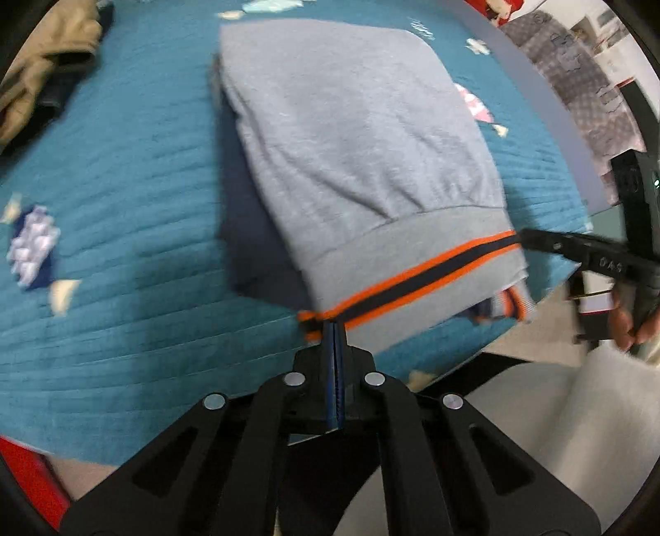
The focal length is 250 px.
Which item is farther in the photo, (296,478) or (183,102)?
(183,102)

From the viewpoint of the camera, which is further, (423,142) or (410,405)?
(423,142)

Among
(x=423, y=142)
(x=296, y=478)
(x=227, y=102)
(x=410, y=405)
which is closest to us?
(x=410, y=405)

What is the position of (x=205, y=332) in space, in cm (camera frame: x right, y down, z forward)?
(-7.5, 4.0, 13.5)

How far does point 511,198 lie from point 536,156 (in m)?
0.181

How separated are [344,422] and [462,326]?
161 mm

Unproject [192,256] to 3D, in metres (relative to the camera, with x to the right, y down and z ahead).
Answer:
(-0.086, -0.006, 0.142)

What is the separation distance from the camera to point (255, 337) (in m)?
0.143

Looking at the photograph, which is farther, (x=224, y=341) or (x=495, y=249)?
(x=495, y=249)

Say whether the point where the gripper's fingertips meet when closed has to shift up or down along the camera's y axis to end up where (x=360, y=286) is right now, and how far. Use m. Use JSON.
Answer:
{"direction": "up", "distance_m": 0.023}

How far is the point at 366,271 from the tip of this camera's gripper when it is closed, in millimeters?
45

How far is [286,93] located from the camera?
0.539 feet

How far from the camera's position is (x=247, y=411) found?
0.065 m

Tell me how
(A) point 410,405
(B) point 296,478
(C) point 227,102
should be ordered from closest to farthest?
(A) point 410,405 < (B) point 296,478 < (C) point 227,102

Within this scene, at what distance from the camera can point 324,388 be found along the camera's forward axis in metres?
0.075

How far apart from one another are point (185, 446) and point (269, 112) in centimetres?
19.6

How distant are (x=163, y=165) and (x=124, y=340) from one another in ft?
0.410

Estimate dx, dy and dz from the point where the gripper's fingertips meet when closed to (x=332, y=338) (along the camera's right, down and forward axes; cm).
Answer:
(0.1, -0.5, -3.0)

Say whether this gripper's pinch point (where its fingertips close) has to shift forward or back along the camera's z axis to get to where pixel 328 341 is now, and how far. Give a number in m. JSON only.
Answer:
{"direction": "back", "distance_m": 0.032}

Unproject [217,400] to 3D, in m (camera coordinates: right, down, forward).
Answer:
(-0.034, 0.040, 0.063)

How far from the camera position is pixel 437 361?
17.2 centimetres

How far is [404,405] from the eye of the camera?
2.44 inches

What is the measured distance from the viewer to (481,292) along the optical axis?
0.531ft

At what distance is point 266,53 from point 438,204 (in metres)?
0.203

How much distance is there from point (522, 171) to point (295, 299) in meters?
0.352

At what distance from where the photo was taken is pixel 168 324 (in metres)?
0.129

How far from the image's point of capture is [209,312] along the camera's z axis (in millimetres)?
138
